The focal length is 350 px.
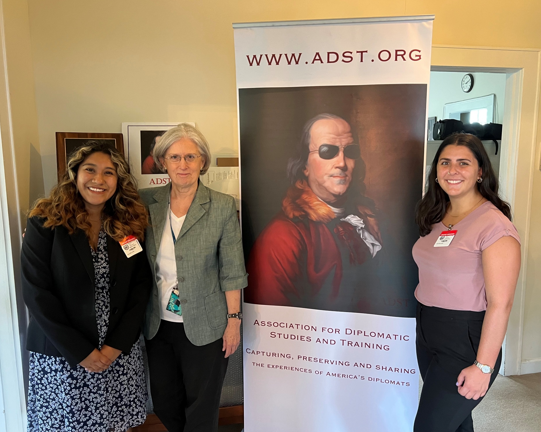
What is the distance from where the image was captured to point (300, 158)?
172 cm

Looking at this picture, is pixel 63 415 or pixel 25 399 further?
pixel 25 399

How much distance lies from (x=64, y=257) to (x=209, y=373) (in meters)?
0.80

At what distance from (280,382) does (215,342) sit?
53 cm

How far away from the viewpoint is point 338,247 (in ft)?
5.73

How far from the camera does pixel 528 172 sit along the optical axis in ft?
8.21

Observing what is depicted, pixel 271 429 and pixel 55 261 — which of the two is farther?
pixel 271 429

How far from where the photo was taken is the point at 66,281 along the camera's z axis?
1365 mm

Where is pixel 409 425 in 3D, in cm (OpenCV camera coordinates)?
(70, 106, 177)

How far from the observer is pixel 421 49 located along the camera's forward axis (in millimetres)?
1559

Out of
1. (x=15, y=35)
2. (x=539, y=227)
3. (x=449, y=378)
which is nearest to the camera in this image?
(x=449, y=378)

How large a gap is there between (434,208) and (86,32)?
2.21 metres

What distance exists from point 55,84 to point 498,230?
96.3 inches

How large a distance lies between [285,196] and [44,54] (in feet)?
5.60

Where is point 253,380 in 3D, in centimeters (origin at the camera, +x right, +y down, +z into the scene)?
(-9, 90, 192)

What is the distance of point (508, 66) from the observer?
238 cm

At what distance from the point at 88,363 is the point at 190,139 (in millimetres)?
991

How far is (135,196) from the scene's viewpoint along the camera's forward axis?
1.55m

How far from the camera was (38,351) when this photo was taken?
1.38 meters

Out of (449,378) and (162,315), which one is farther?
(162,315)

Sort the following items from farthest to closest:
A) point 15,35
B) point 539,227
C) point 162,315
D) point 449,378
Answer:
point 539,227 > point 15,35 > point 162,315 > point 449,378

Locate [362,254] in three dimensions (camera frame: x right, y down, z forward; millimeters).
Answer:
(453, 189, 1728)

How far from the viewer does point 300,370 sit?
186cm
